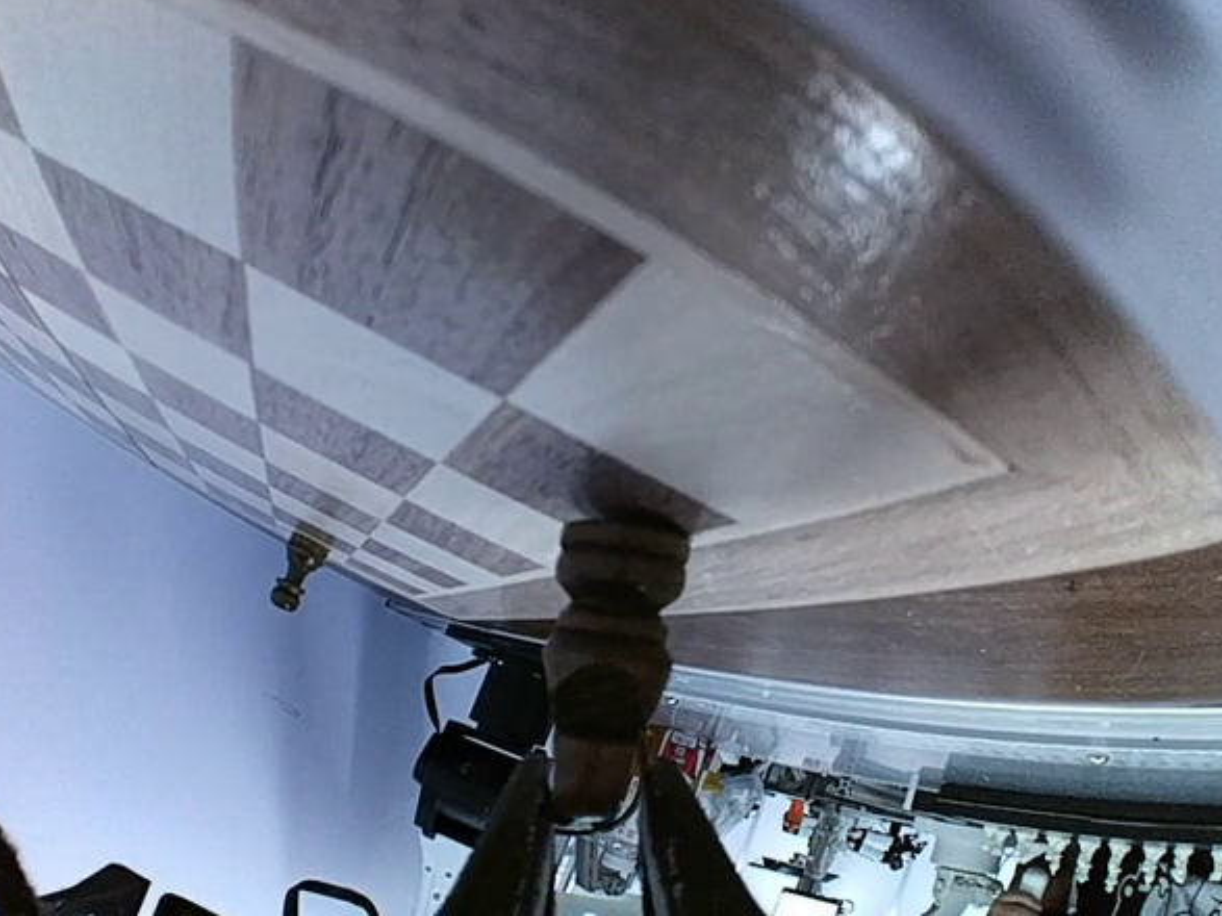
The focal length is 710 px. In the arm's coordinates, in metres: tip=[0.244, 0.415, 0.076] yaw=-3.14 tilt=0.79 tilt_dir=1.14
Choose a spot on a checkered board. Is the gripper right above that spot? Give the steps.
Checkered board: pixel (279, 292)
Going straight down, the gripper lands at: (680, 578)
Gap right in the picture ≈ -0.048 m
Gap up in the picture ≈ 0.053 m
Picture right, in the arm's axes = (cos(yaw), sin(yaw)) = (cos(-3.14), sin(-3.14)) = (-1.000, -0.002)
Picture up, in the arm's axes = (-sin(yaw), cos(yaw)) = (0.002, -1.000)
Move = gap right × picture right + gap up × picture up = -0.048 × (-1.000, -0.002) + 0.053 × (0.002, -1.000) = (0.048, -0.053) m
New position = tip + move = (0.244, 0.415) + (0.048, -0.053) = (0.292, 0.362) m
Length of the move = √(0.048² + (-0.053)²) = 0.072 m
Lined up (within 0.02 m)? 0.072 ≥ 0.02, so no
